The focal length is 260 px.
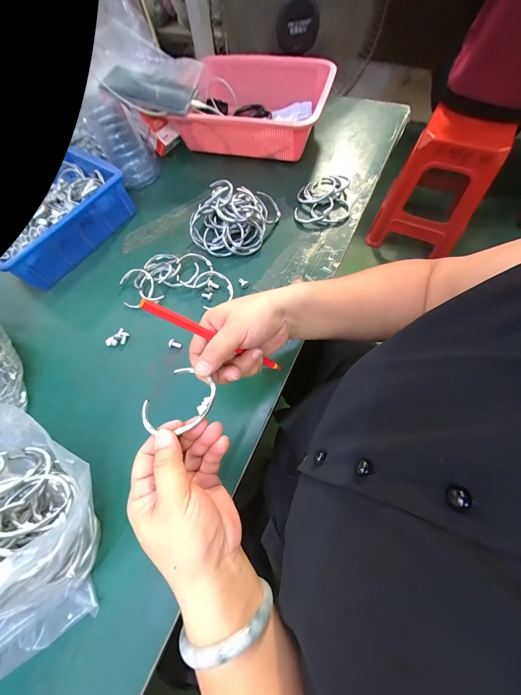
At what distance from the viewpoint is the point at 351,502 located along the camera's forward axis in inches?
6.31

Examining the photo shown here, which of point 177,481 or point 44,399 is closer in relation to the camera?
point 177,481

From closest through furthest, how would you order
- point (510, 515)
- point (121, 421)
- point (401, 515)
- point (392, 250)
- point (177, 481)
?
1. point (510, 515)
2. point (401, 515)
3. point (177, 481)
4. point (121, 421)
5. point (392, 250)

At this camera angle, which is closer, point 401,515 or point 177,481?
point 401,515

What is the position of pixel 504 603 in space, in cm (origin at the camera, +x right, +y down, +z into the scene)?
(9.7, 10.3, 10.3)

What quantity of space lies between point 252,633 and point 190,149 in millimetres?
711

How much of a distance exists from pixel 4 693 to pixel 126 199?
0.62 m

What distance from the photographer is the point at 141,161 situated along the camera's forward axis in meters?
0.50

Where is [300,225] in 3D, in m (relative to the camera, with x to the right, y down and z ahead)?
(0.069, -0.209, 0.443)

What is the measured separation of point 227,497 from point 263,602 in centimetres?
7.1

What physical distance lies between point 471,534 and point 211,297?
36.4cm

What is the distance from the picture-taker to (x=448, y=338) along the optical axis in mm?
182

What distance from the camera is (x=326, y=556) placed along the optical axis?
169mm

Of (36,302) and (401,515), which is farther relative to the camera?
(36,302)

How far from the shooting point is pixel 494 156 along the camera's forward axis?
907 millimetres

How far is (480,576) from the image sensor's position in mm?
111

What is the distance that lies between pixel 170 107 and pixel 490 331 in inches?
22.90

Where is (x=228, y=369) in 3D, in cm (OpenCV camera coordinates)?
(-3.1, 2.1, 25.0)

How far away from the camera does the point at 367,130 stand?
541mm

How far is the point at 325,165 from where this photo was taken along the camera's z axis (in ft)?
1.64

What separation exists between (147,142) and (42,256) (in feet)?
0.99

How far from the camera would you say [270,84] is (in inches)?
21.14

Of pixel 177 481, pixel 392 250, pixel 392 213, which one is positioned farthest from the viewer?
pixel 392 250
